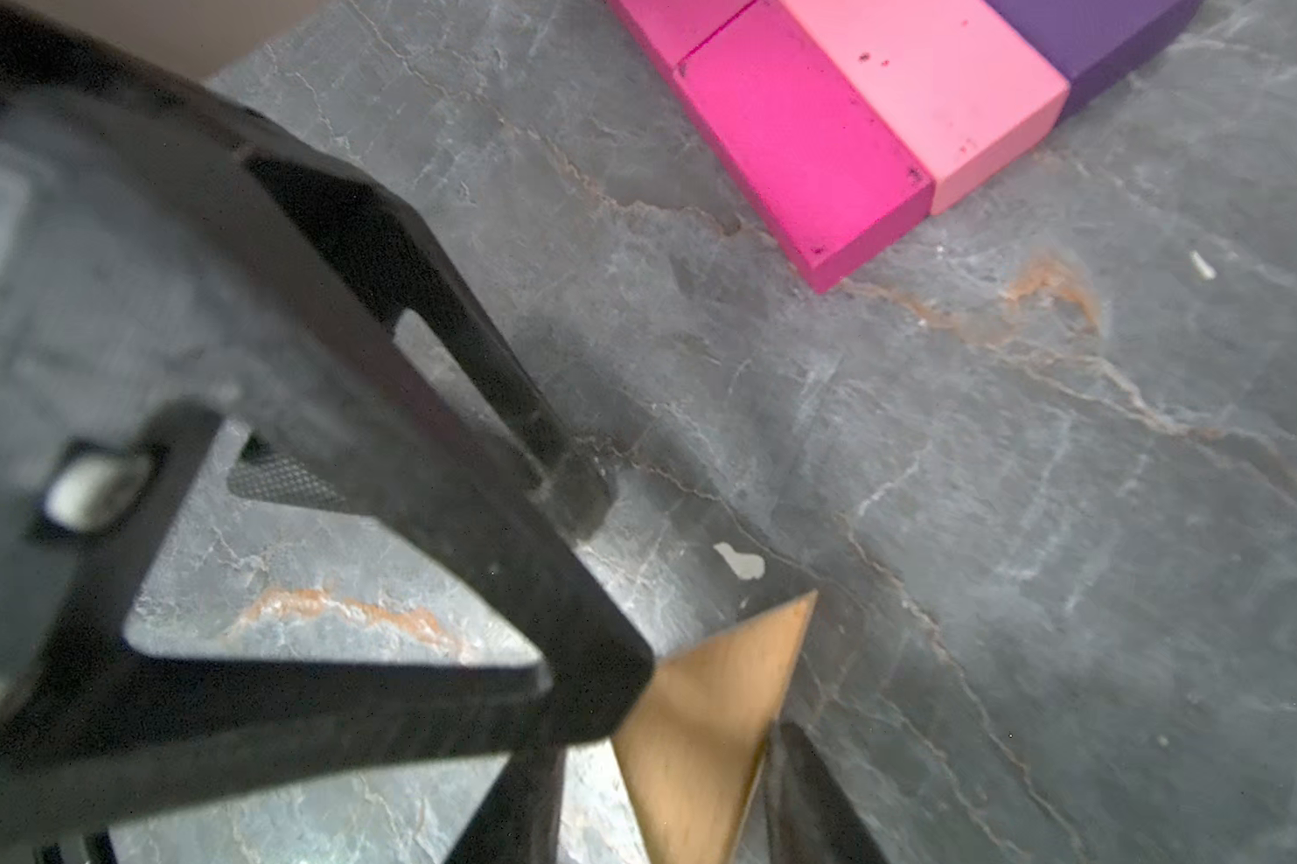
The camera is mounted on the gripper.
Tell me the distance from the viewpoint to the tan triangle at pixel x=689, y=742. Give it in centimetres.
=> Somewhere near 9.6 centimetres.
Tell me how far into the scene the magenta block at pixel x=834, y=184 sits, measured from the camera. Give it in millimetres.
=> Estimated at 123 millimetres.
